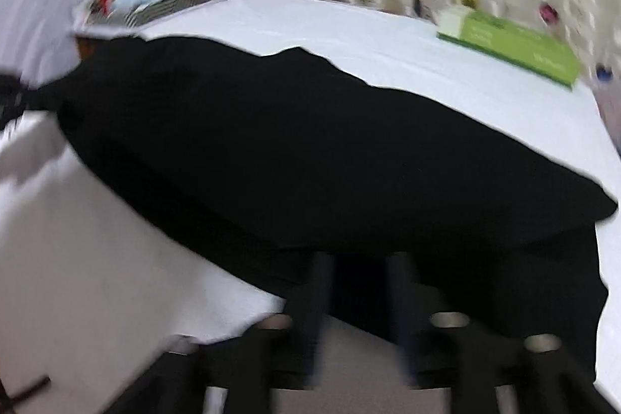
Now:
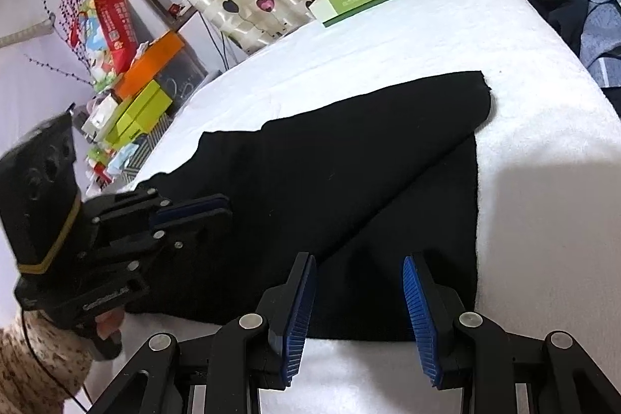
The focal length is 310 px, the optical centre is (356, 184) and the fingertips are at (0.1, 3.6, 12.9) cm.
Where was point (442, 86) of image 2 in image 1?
[575, 184]
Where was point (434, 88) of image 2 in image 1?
[568, 180]
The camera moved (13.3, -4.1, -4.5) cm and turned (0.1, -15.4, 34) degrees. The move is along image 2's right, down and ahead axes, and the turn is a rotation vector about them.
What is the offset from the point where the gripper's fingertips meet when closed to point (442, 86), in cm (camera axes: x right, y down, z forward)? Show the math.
Match in image 1: (575, 184)
Lens distortion: too large to triangulate
Depth by eye ≈ 18.9 cm
Right of the camera ≈ 5.6 cm
Down from the camera ≈ -6.4 cm
From the fingertips = (right, down, depth) - fingertips = (5.6, -6.4, 18.9) - (0.1, 3.6, 12.9) = (5.5, -10.0, 6.0) cm
Would closing now pinch that exact spot? no
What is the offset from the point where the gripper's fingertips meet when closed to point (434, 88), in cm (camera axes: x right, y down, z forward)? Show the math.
Match in image 1: (568, 180)
Lens distortion: too large to triangulate
Depth by eye ≈ 19.2 cm
Right of the camera ≈ 5.1 cm
Down from the camera ≈ -6.3 cm
From the fingertips = (right, down, depth) - fingertips = (5.1, -6.3, 19.2) - (0.1, 3.6, 12.9) = (5.0, -9.9, 6.3) cm
Would closing now pinch that exact spot? no
